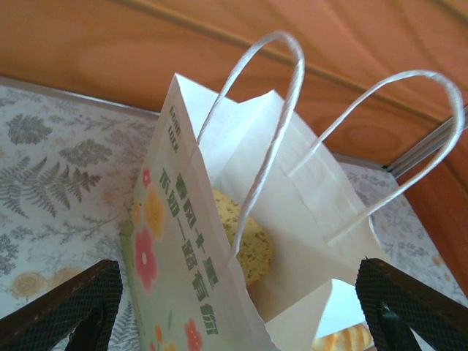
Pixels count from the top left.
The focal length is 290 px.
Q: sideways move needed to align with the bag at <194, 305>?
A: Left 32 millimetres.
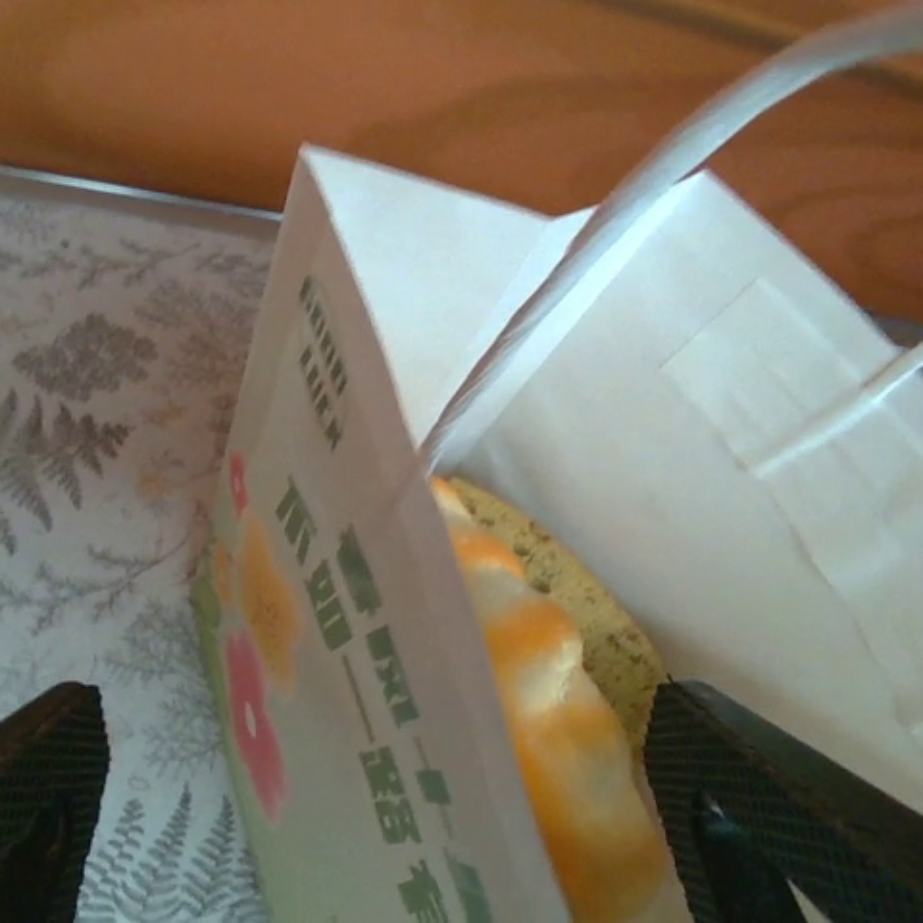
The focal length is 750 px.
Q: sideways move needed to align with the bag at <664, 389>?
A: Right 85 millimetres.
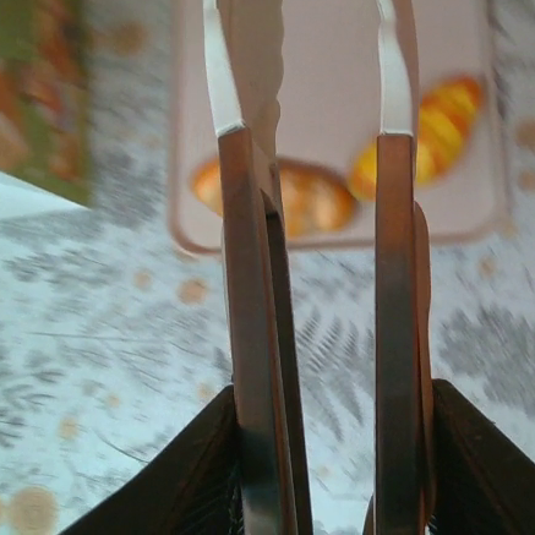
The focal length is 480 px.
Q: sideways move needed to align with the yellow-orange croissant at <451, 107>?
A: Right 89 millimetres.
